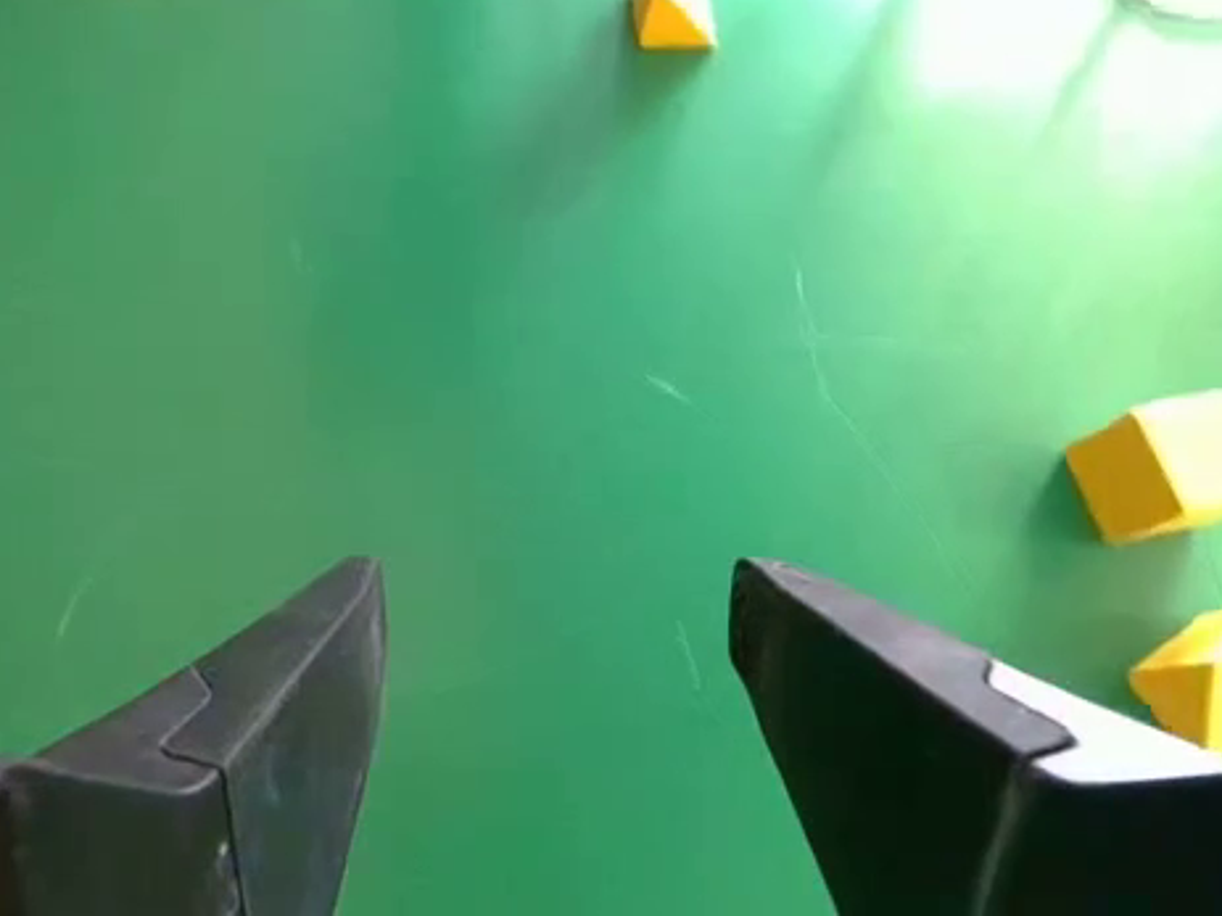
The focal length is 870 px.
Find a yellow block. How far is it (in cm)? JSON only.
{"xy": [1175, 468], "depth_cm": 22.4}
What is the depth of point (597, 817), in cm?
21.4
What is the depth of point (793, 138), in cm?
30.2
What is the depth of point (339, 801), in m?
0.086
